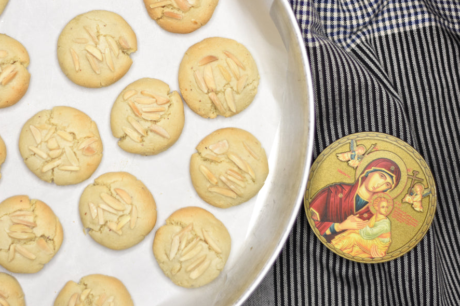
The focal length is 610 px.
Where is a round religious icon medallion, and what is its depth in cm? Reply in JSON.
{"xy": [369, 197], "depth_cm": 45.7}
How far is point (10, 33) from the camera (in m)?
0.44
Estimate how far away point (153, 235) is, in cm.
44.0
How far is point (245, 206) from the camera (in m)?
0.45
